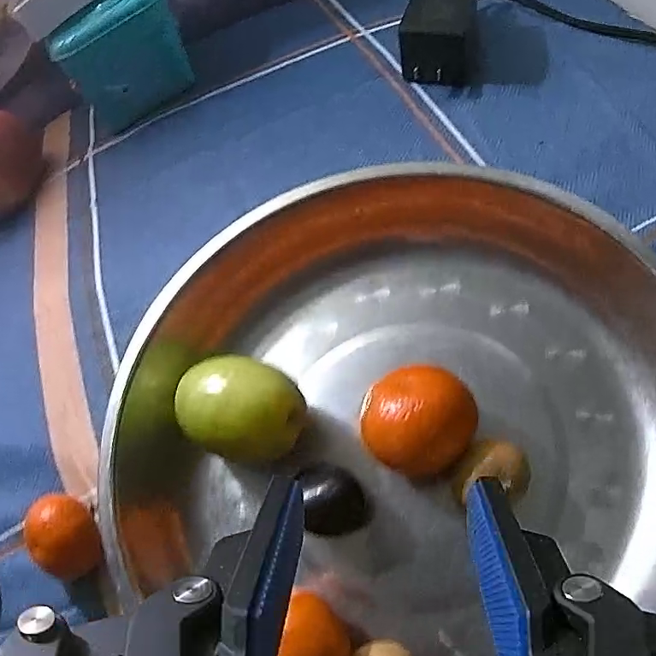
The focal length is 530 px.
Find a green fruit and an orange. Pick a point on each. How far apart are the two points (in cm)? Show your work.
Green fruit: at (233, 404), depth ≈ 17.3 cm
Orange: at (418, 419), depth ≈ 16.6 cm
Difference across the image ≈ 6.2 cm
Depth difference = 17.3 - 16.6 = 0.7 cm
Total distance = sqrt(difference across the image^2 + depth difference^2) = sqrt(6.2^2 + 0.7^2) = 6.2 cm
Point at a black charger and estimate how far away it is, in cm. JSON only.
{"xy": [437, 33], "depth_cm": 24.1}
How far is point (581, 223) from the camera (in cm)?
19.1
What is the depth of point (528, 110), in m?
0.259
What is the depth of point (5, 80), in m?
0.283
